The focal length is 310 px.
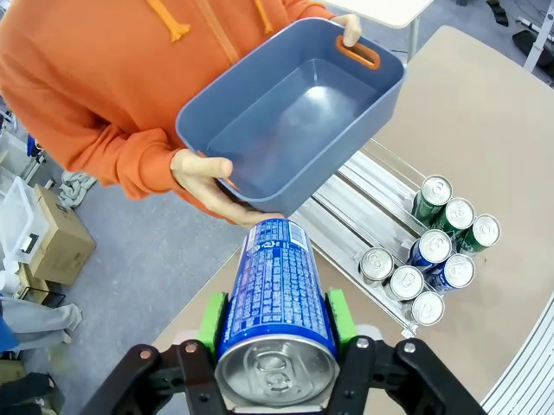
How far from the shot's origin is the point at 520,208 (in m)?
0.527

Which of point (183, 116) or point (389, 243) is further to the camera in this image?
point (389, 243)

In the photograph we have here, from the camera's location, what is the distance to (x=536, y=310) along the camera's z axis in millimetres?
453

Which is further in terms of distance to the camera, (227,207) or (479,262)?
(479,262)

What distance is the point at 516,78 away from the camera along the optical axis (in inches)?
24.28

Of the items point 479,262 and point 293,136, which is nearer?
point 293,136

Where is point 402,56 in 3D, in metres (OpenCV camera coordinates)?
(0.827, -1.023, 1.796)

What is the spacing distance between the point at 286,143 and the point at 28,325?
5.832ft

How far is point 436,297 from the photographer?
415mm

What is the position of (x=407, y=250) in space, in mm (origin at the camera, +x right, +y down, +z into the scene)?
(248, 79, 561)

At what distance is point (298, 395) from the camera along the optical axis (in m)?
0.106

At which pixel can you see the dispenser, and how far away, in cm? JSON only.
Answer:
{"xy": [363, 194], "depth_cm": 61.9}

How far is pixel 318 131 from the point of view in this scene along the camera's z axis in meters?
0.449

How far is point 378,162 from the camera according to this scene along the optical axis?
0.637 m

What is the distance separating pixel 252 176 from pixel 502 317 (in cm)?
54.6

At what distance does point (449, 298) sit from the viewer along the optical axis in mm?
517

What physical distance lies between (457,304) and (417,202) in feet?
0.724

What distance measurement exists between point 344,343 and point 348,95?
427 millimetres
